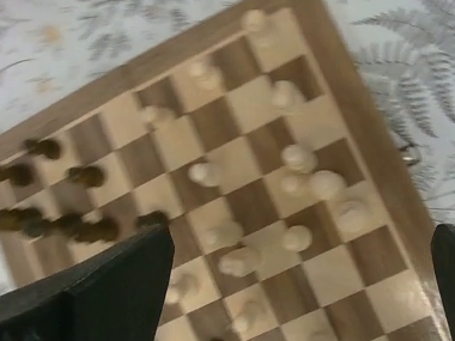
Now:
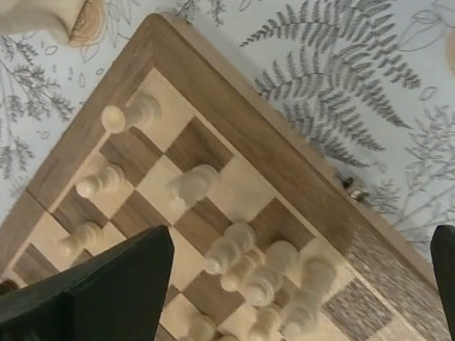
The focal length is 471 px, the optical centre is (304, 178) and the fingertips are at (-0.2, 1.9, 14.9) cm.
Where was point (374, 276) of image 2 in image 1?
[401, 229]
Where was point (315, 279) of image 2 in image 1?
[351, 216]
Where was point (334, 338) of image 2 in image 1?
[347, 274]
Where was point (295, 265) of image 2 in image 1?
[340, 198]
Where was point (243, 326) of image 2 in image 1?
[268, 242]
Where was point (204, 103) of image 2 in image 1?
[317, 46]
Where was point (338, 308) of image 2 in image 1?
[361, 247]
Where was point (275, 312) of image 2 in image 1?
[303, 236]
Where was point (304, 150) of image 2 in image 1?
[378, 111]
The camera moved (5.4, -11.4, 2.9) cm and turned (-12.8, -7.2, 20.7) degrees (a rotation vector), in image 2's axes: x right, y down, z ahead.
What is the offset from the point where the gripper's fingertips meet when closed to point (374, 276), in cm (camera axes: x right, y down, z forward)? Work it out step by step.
Same point in image 1: (401, 229)
Lens distortion: small
With the camera's turn undone = (401, 229) rotated by (12.8, 7.2, -20.7) degrees = (458, 75)
Parallax in y = 75 - 276 = -201 px
Pixels from centre = 75 - 178 = -103 px
Depth = (focal length * move down - pixels from centre * move ahead) / parallax = (471 * (-11.4) - (-103) * 2.9) / (-201) = (-5369.4 - (-298.7)) / (-201) = -5070.7 / (-201) = 25.2 cm
Right of the camera = (x - centre x) * depth / focal length = (374 - 304) * 25.2 / 471 = 3.7 cm
Down from the camera = (y - centre y) * depth / focal length = (276 - 178) * 25.2 / 471 = 5.2 cm
From the fingertips = (right, down, depth) - fingertips = (3.7, 5.2, 25.2) - (-0.2, 1.9, 14.9) = (3.9, 3.3, 10.3) cm
Between the fingers? no
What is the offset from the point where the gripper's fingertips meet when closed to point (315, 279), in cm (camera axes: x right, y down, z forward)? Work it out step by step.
Same point in image 1: (351, 216)
Lens distortion: small
With the camera's turn undone = (351, 216) rotated by (12.8, 7.2, -20.7) degrees = (403, 81)
Parallax in y = 81 - 279 = -198 px
Pixels from centre = 81 - 178 = -97 px
Depth = (focal length * move down - pixels from centre * move ahead) / parallax = (471 * (-11.4) - (-97) * 2.9) / (-198) = (-5369.4 - (-281.3)) / (-198) = -5088.1 / (-198) = 25.7 cm
Right of the camera = (x - centre x) * depth / focal length = (315 - 304) * 25.7 / 471 = 0.6 cm
Down from the camera = (y - centre y) * depth / focal length = (279 - 178) * 25.7 / 471 = 5.5 cm
From the fingertips = (right, down, depth) - fingertips = (0.6, 5.5, 25.7) - (-0.2, 1.9, 14.9) = (0.8, 3.6, 10.8) cm
Between the fingers? no
